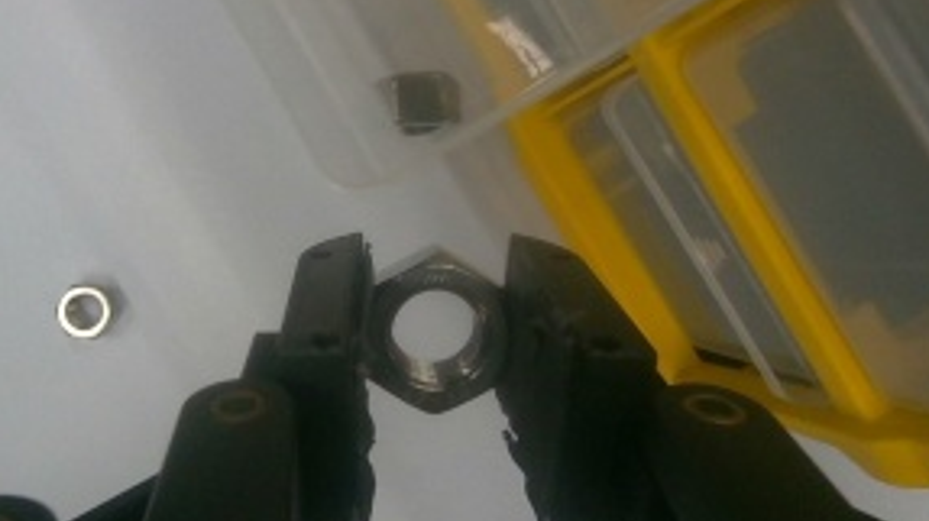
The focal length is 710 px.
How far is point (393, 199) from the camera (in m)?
0.31
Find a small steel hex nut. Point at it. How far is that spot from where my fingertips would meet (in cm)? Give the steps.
Where the fingertips would meet: pixel (420, 299), depth ≈ 11.2 cm
Small steel hex nut: pixel (435, 383), depth ≈ 11.0 cm
Ahead = object depth − fingertip depth = 11.0 − 11.2 = -0.2 cm
Right of the fingertips ≈ 0.2 cm
Down from the fingertips ≈ 1.3 cm
Straight-line distance = √(ahead² + right² + down²) = √((-0.2)² + 0.2² + 1.3²) = 1.3 cm
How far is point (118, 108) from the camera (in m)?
0.29
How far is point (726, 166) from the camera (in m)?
0.19
